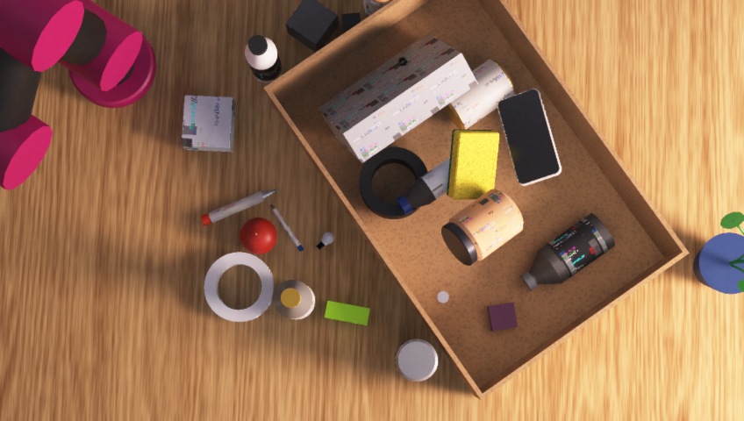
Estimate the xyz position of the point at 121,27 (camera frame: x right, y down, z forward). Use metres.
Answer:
(-0.384, -0.280, 1.744)

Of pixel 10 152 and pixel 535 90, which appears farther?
pixel 535 90

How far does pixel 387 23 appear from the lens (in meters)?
1.914

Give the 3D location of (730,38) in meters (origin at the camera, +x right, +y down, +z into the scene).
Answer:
(0.613, -0.295, 1.947)

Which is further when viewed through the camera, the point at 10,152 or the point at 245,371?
the point at 245,371

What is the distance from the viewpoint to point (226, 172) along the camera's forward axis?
1.924 meters

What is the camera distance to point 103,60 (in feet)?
5.650

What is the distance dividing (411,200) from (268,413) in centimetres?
42.6

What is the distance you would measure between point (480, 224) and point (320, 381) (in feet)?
1.272

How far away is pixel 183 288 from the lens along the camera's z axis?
1902 millimetres

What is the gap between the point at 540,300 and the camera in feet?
6.215

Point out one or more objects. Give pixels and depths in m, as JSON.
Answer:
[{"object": "jar", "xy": [482, 226], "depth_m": 1.742}]

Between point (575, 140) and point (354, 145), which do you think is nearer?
point (354, 145)

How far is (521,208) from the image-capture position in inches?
75.28

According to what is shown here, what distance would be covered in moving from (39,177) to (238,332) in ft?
1.403

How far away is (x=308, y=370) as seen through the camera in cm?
188.5

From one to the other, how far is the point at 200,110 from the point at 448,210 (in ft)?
1.467

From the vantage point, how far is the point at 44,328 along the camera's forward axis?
1.895 meters
